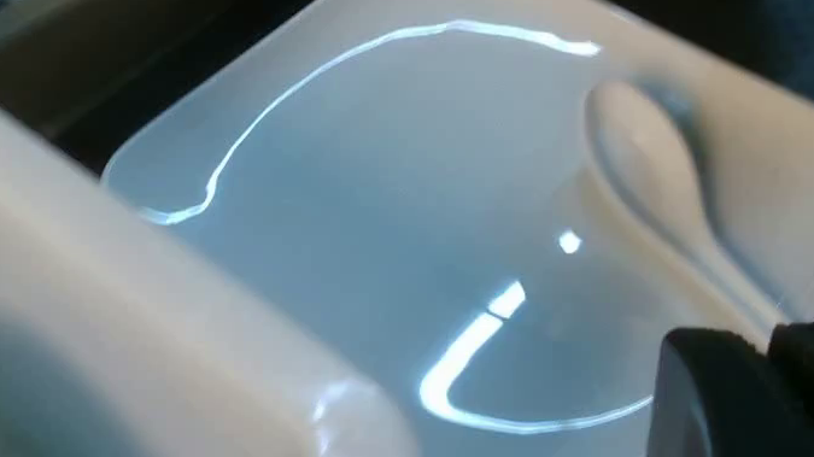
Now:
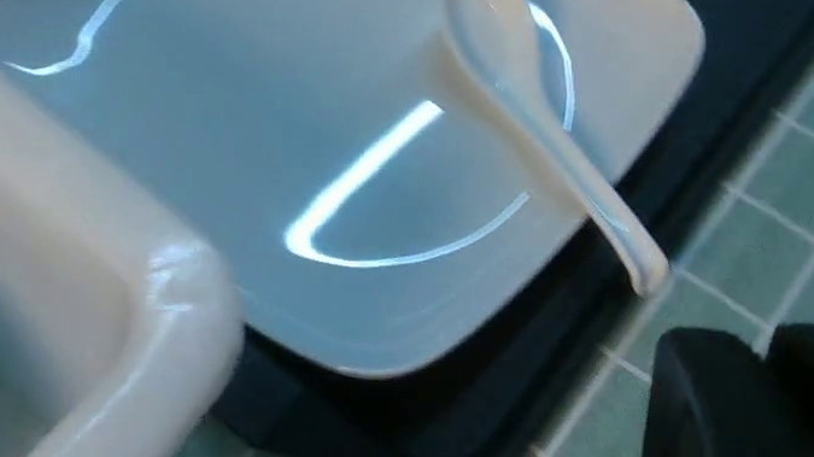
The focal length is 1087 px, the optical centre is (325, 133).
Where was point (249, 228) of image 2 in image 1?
[392, 389]
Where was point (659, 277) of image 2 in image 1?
out of view
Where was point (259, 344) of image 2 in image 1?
out of view
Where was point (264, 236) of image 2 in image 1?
[411, 398]
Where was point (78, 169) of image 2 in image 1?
[236, 321]
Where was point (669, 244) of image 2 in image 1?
out of view
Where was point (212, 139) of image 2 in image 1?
[346, 290]
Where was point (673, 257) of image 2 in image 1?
out of view
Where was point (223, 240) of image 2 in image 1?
hidden
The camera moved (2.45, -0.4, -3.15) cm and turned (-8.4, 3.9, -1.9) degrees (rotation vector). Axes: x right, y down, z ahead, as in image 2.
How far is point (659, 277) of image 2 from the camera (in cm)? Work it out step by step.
Match in image 1: out of view, so can't triangulate
Depth ≈ 40.9 cm
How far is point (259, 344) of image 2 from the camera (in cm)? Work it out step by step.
Match in image 1: out of view, so can't triangulate
Depth ≈ 38.3 cm
